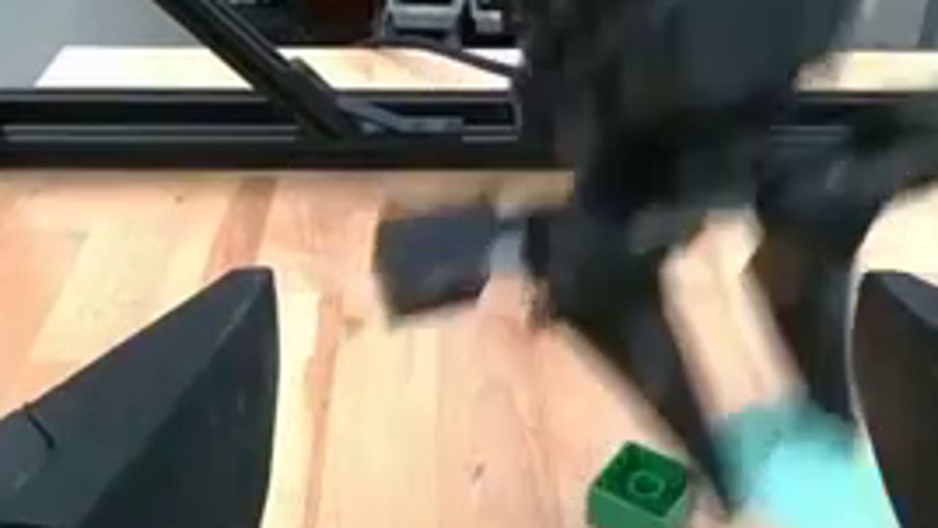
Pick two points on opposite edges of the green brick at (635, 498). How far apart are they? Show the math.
Real size ≈ 3.6 cm
Edges: (596, 479), (686, 524)
Size in the image = √((686 − 596)² + (524 − 479)²) = 101 px
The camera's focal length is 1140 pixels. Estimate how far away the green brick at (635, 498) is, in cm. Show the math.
Depth = focal length × real size ÷ size in the image = 1140 × 3.6 ÷ 101 = 40.6 cm
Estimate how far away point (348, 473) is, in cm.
45.0
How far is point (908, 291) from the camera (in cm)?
9.8
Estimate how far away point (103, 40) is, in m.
2.80
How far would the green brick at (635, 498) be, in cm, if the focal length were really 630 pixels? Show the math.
Depth = focal length × real size ÷ size in the image = 630 × 3.6 ÷ 101 = 22.5 cm
